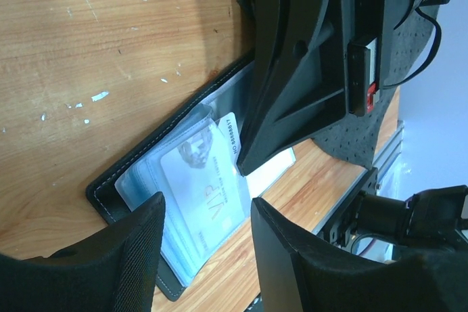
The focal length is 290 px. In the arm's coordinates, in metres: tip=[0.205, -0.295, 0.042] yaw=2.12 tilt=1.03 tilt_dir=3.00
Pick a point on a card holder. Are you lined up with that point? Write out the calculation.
Card holder: at (103, 195)
Going straight down, the gripper lands at: (180, 193)
Error right in the picture ~ -0.042 m
Error up in the picture ~ 0.004 m
Picture right, in the arm's axes = (cos(yaw), sin(yaw)) = (cos(2.12), sin(2.12)) = (-0.522, 0.853)
Picture up, in the arm's axes = (-sin(yaw), cos(yaw)) = (-0.853, -0.522)
Move = error right * picture right + error up * picture up = -0.042 * (-0.522, 0.853) + 0.004 * (-0.853, -0.522) = (0.019, -0.038) m
Target = tip + move = (0.205, -0.295) + (0.019, -0.038) = (0.224, -0.333) m
Length of the move = sqrt(0.019**2 + (-0.038)**2) = 0.042 m
Lined up (within 0.02 m)? 0.042 >= 0.02, so no
